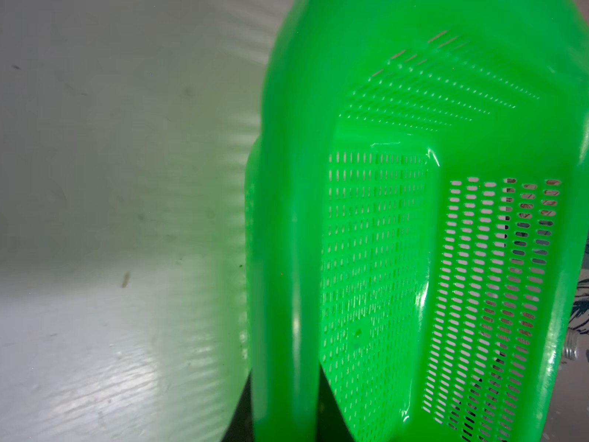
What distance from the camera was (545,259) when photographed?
18.9cm

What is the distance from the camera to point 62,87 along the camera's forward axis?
0.366ft

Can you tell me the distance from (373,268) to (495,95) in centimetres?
12.7

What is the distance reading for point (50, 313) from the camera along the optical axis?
4.51 inches

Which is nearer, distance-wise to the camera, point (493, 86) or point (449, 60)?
point (449, 60)

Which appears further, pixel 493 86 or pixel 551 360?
pixel 551 360

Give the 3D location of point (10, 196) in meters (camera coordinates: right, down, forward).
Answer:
(-0.125, -0.010, 0.104)

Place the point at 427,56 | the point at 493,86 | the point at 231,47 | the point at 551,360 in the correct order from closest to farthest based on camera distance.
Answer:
1. the point at 427,56
2. the point at 493,86
3. the point at 231,47
4. the point at 551,360

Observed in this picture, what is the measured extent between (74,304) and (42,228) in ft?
0.123

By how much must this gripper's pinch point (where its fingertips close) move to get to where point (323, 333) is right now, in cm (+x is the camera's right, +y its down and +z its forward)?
(2.4, 2.2, 7.5)

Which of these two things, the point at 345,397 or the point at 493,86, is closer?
the point at 493,86

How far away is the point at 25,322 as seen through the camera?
10.9 centimetres

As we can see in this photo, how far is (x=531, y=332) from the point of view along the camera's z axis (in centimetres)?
19.6

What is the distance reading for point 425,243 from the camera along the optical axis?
23.8 centimetres

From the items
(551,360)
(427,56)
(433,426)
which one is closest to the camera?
(427,56)

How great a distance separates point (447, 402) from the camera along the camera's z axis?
23.7 centimetres

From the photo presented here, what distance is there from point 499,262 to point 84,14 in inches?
12.30

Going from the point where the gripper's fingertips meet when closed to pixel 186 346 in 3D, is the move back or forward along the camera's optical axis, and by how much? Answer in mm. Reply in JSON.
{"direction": "forward", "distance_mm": 59}

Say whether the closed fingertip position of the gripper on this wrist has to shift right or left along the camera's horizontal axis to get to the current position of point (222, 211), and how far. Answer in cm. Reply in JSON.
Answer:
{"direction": "left", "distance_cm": 4.4}

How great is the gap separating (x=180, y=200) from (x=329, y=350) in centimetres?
13.7

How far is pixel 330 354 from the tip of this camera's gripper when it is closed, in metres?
0.095

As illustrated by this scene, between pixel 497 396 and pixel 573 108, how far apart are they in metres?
0.203

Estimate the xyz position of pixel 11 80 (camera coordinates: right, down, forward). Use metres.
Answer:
(-0.123, -0.057, 0.101)

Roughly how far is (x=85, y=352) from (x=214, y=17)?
0.635 feet

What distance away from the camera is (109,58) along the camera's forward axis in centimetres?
12.2

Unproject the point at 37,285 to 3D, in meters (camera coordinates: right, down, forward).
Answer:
(-0.120, 0.028, 0.111)

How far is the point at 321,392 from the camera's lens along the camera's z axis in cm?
6.5
